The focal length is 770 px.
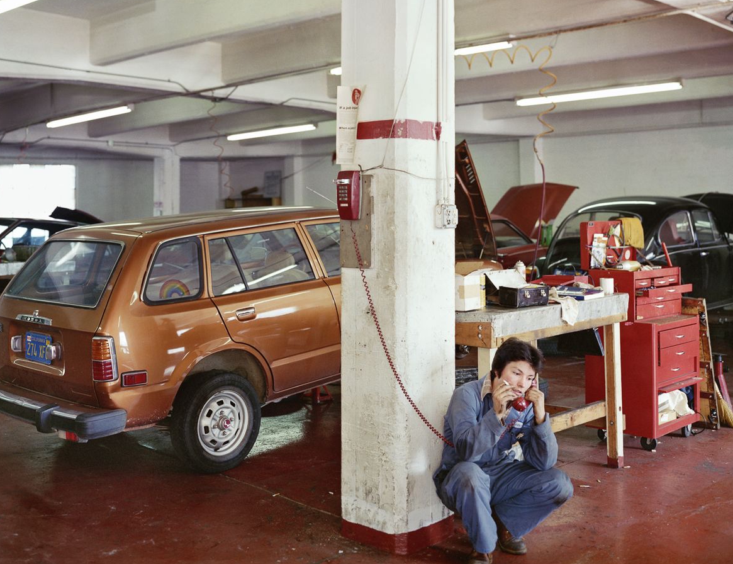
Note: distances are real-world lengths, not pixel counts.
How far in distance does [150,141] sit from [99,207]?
10.2 ft

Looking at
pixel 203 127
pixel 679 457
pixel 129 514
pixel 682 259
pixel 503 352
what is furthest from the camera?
pixel 203 127

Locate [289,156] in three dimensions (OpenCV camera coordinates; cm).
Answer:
(-221, -361, 2219)

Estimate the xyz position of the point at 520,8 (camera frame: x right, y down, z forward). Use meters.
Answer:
(1.74, -3.09, 8.75)

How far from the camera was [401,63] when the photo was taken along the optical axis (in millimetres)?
3791

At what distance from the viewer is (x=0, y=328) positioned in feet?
17.6

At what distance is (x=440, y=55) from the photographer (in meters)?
3.94

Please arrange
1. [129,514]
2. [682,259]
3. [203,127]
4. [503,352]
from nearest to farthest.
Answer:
1. [503,352]
2. [129,514]
3. [682,259]
4. [203,127]

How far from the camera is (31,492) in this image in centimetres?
483

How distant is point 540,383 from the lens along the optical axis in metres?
5.23

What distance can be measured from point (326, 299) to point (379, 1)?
2484mm

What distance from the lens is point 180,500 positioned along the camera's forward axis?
469cm

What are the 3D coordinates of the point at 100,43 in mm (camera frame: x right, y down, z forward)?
(-3609, -3229, 10488)

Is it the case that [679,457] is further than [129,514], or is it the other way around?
[679,457]

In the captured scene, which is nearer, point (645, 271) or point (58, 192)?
point (645, 271)

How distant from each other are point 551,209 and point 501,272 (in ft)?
28.9

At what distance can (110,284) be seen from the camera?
4.81 metres

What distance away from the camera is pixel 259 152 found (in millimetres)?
21472

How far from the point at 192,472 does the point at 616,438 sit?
9.37ft

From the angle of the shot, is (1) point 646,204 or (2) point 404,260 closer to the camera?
(2) point 404,260

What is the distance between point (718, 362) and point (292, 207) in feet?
11.7

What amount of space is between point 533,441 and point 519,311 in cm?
82

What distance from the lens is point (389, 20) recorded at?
3810mm
